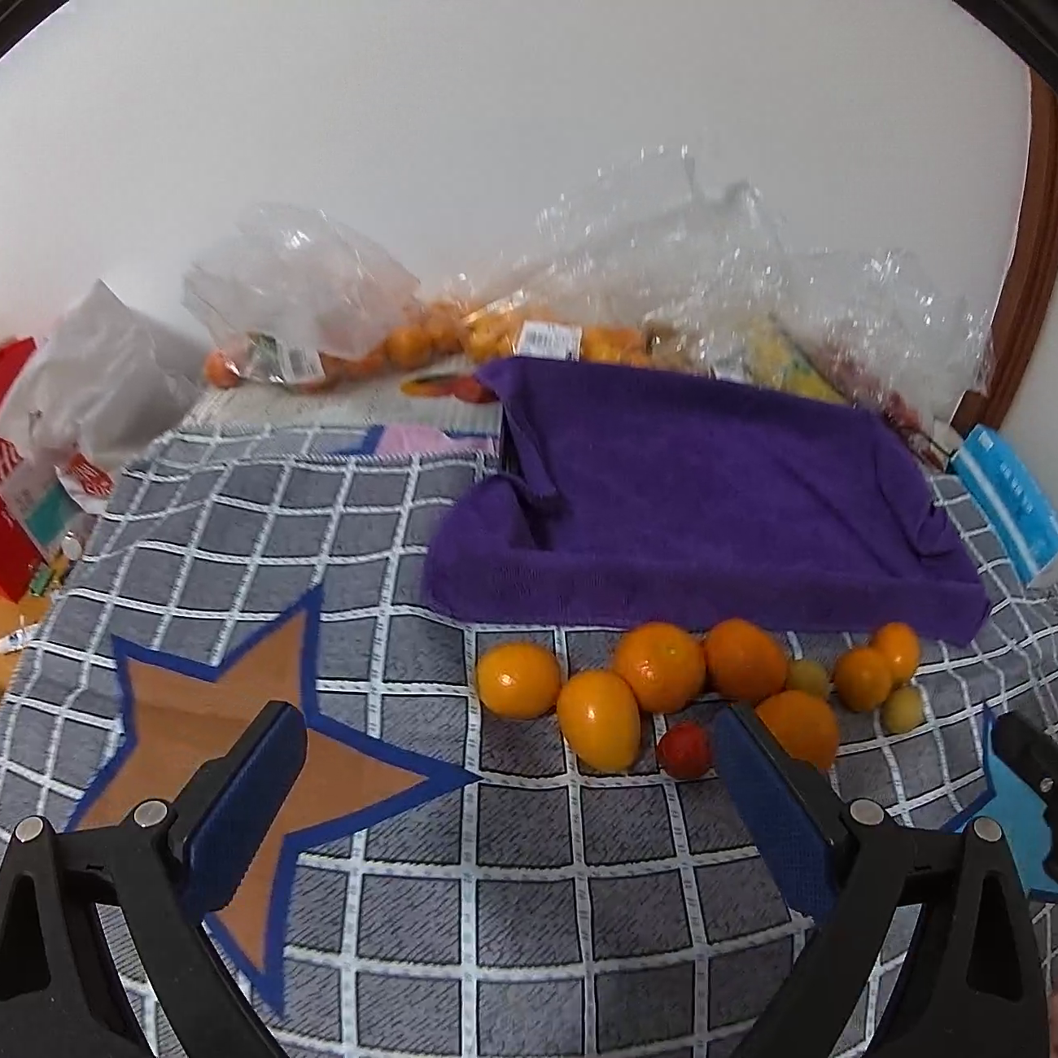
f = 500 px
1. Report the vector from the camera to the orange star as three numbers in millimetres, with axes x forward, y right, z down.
(190, -150, 67)
